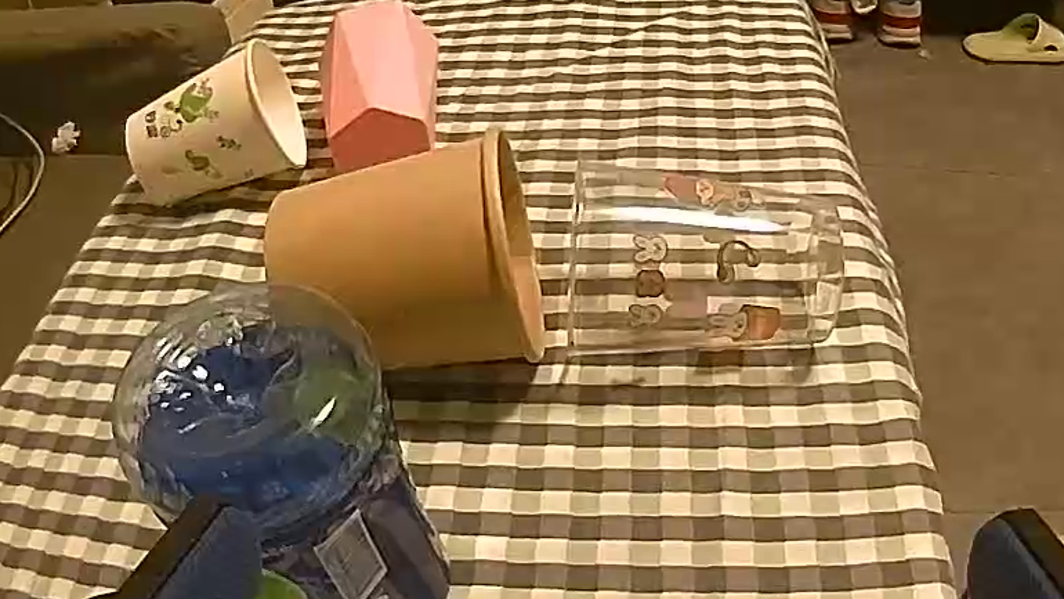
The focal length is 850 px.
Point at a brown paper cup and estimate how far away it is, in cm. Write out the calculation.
Pixel: (423, 248)
Edges: (380, 163), (421, 365)
Size in pixels = √((421 − 380)² + (365 − 163)²) = 206 px
Actual size ≈ 7.1 cm
Depth = focal length × actual size / size in pixels = 850 × 7.1 / 206 = 29.3 cm
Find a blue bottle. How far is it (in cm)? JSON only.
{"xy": [254, 397], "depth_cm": 18.1}
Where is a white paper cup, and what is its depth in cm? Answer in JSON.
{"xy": [223, 129], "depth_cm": 37.3}
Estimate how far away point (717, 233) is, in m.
0.286
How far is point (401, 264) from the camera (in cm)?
27.1
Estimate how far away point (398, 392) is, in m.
0.315
